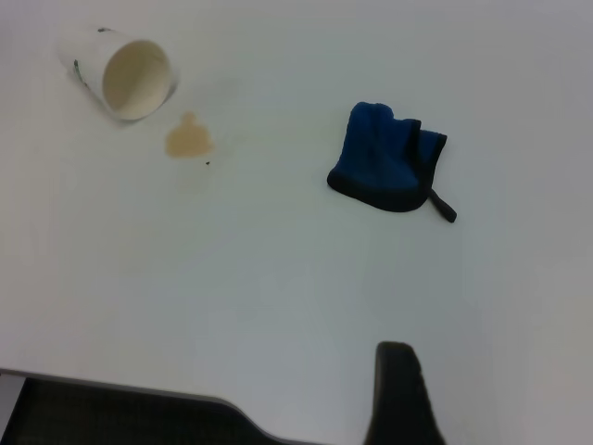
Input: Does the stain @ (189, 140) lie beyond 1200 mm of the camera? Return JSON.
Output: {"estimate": false}
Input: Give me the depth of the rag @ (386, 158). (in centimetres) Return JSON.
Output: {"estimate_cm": 57.7}
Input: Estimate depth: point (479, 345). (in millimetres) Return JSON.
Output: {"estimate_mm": 487}
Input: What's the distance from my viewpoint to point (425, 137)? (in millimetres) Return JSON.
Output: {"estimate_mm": 588}
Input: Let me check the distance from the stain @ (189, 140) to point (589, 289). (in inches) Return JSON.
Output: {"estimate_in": 16.7}
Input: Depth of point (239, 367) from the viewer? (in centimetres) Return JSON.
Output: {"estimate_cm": 48.2}
